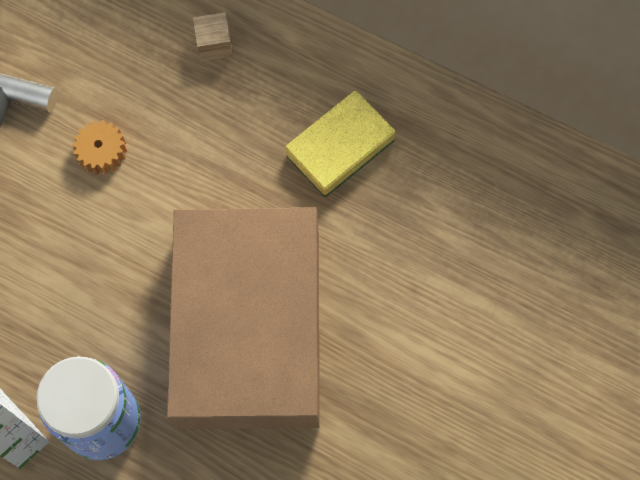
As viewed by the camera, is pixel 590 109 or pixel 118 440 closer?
pixel 118 440

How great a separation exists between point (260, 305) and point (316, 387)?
3.77 inches

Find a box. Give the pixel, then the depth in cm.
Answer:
(244, 319), 126.0 cm

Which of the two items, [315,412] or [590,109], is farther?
[590,109]

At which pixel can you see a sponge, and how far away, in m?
(340,143), 1.353 m

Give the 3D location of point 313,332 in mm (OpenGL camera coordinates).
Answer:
(-6, -87, -1254)

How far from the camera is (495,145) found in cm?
137.3

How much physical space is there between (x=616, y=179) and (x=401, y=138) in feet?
0.733

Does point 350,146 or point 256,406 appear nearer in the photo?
point 256,406

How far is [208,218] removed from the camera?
50.95 inches

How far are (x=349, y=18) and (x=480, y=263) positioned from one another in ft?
1.622

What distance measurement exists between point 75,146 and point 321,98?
0.260 m

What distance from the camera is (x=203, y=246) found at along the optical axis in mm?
1285

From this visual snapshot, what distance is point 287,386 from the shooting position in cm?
123.8

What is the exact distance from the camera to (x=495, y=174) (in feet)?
4.470

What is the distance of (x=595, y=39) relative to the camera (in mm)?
1436

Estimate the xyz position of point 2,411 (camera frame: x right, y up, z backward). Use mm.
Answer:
(-271, -146, -1134)

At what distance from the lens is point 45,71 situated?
1418 millimetres

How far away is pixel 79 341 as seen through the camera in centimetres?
132.1
